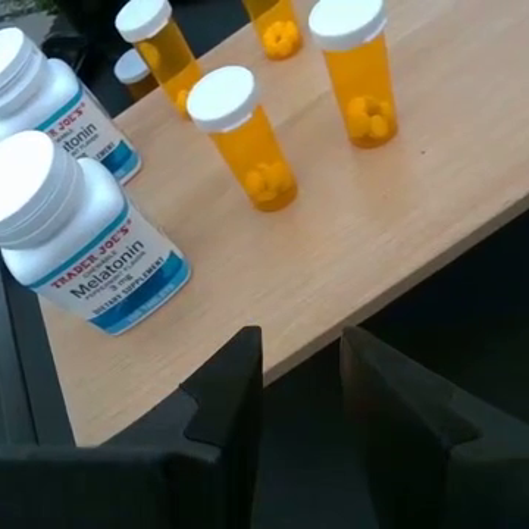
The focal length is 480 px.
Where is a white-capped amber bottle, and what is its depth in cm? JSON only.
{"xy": [225, 109], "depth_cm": 16.5}
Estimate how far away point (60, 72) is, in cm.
21.6
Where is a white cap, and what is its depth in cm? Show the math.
Position in the image: (335, 31)
Edge pixels: (309, 25), (384, 25)
Span in pixels = 384 - 309 = 75 px
Physical span ≈ 2.6 cm
Depth = focal length · physical span / span in pixels = 480 · 2.6 / 75 = 16.6 cm
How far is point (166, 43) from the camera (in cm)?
22.6
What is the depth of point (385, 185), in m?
0.200
